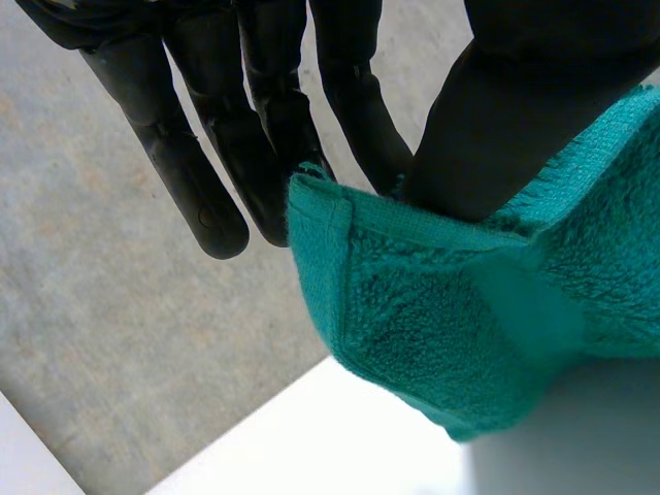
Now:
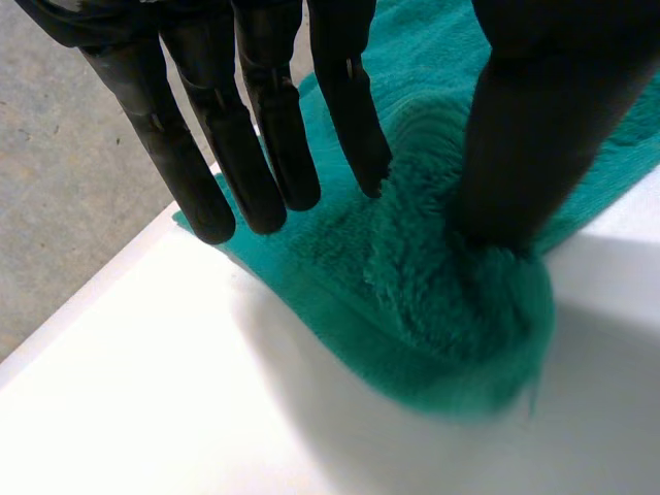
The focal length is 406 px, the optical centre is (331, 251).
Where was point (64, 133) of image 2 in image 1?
[236, 318]
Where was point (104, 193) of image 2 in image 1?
[252, 364]
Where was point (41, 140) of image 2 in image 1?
[220, 322]
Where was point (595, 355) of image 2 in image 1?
out of view
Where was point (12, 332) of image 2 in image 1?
[162, 466]
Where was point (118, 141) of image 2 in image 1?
[271, 326]
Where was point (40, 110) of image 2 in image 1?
[225, 301]
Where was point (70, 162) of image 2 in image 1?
[235, 339]
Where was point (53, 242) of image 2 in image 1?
[208, 398]
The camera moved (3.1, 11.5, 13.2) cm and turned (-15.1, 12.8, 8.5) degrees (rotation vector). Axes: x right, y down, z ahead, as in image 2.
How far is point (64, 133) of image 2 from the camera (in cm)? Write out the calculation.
Same point in image 1: (236, 318)
Lens distortion: small
With the camera's turn undone = (236, 318) rotated by (15.1, -12.8, -8.5) degrees = (139, 233)
Parallax in y = 233 − 133 = 100 px
Pixels from centre = 233 − 251 = -18 px
Depth = (focal length × move down − pixels from centre × move ahead) ÷ parallax = (406 × 11.5 − (-18) × 13.2) ÷ 100 = (4669 − (-237.6)) ÷ 100 = 4906.6 ÷ 100 = 49.1 cm
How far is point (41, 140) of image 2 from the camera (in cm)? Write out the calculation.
Same point in image 1: (220, 322)
Lens distortion: small
With the camera's turn undone = (220, 322) rotated by (15.1, -12.8, -8.5) degrees = (122, 240)
Parallax in y = 240 − 140 = 100 px
Pixels from centre = 240 − 251 = -11 px
Depth = (focal length × move down − pixels from centre × move ahead) ÷ parallax = (406 × 11.5 − (-11) × 13.2) ÷ 100 = (4669 − (-145.2)) ÷ 100 = 4814.2 ÷ 100 = 48.1 cm
